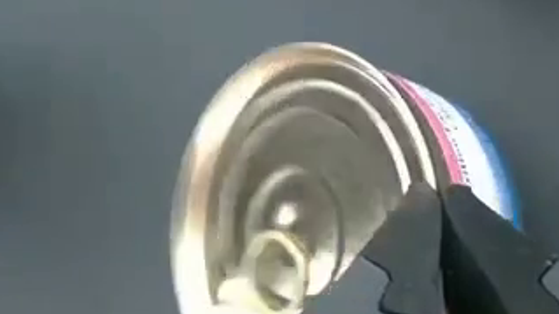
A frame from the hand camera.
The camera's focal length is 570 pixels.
How far are pixel <428, 72> and pixel <165, 290> from each other in cm? Just the number.
Answer:
11.9
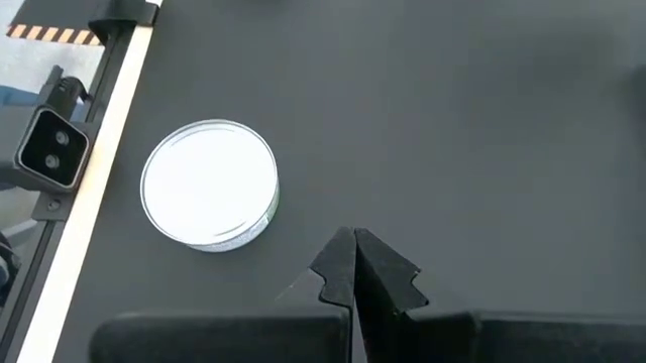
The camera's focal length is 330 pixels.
How far are pixel <388, 20> and pixel <343, 141> from each other in cm? Just the number.
Answer:
14.5
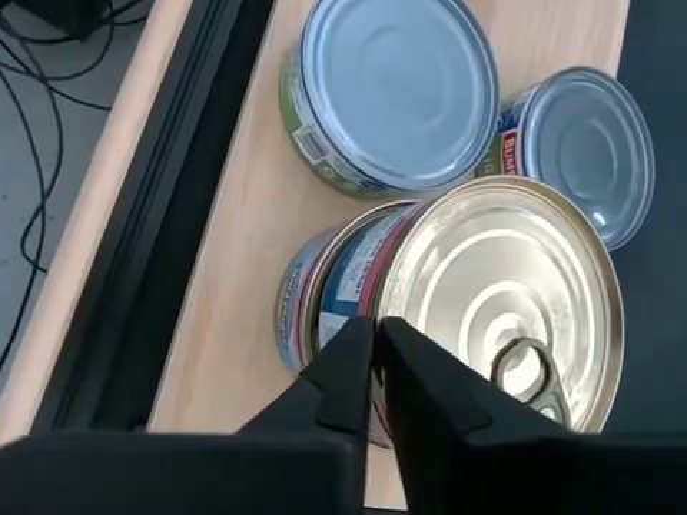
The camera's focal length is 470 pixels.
How far are pixel <483, 140> and pixel <633, 402> from each other in cm? Just the number.
Answer:
26.6
